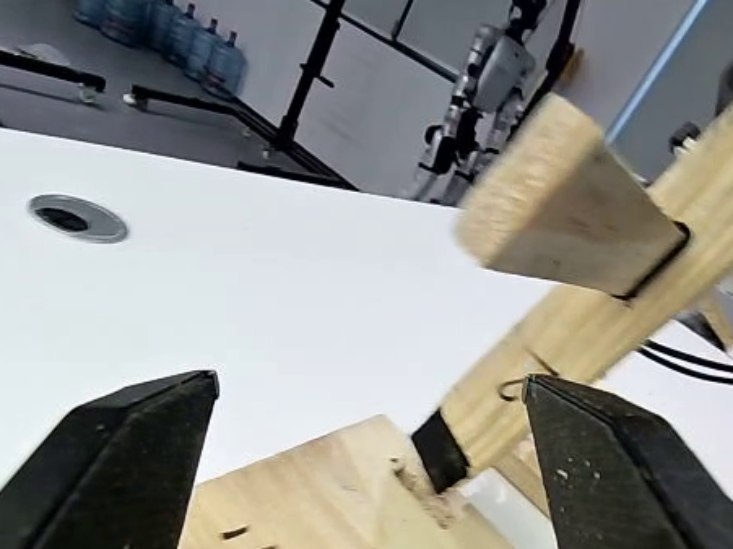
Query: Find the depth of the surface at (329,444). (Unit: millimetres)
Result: About 224 mm
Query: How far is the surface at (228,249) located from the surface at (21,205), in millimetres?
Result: About 133 mm
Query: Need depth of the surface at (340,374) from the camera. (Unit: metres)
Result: About 0.33 m
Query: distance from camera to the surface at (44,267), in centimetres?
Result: About 29 cm
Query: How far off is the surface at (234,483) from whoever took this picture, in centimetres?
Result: About 18 cm
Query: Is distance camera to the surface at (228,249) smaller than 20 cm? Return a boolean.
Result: False
